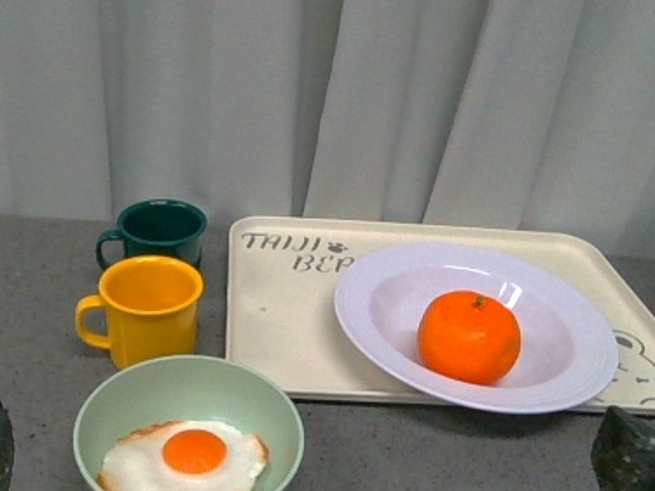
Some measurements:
Query: How far sideways must you move the gripper to be aligned with the orange near (468, 334)?
(A) right by 16 centimeters
(B) left by 16 centimeters
Result: A
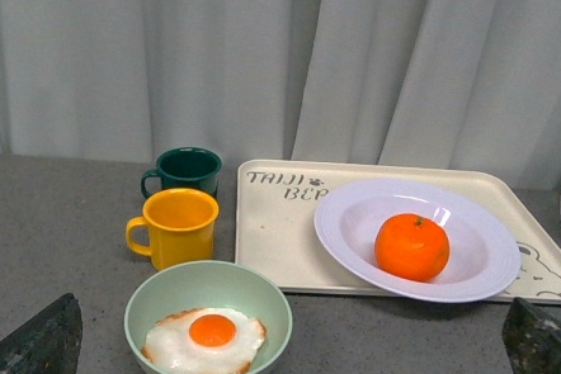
Query: How far sideways must you move the gripper to be aligned with the orange near (413, 250)?
(A) right by 16 centimeters
(B) left by 16 centimeters
Result: A
